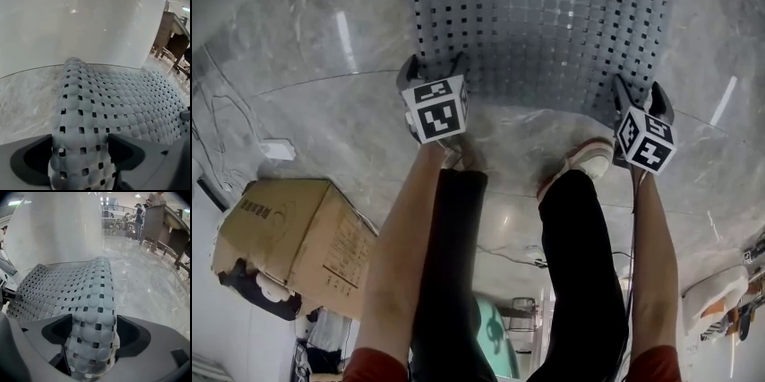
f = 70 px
Please tell me the depth of the spot at (99, 56) as seen from the camera.
Answer:
0.283m
checking depth order, the spot at (136, 48) or the spot at (48, 105) nearer the camera?
Answer:
the spot at (48, 105)
Distance of the spot at (37, 50) relative to the spot at (48, 105)?
Answer:
0.255m
How far back from the lens is the spot at (41, 100)?
Answer:
0.147m
Could you tell me how far apart the spot at (78, 57) and the spot at (136, 48) really are?
Answer:
0.264m
Judging from the image, how far is the spot at (99, 56) from the spot at (41, 100)?
Answer:
0.278m
At what distance from the camera does the spot at (85, 44) appear?
Answer:
0.236m
What's the range from the camera to the spot at (37, 50)?
Answer:
0.200m
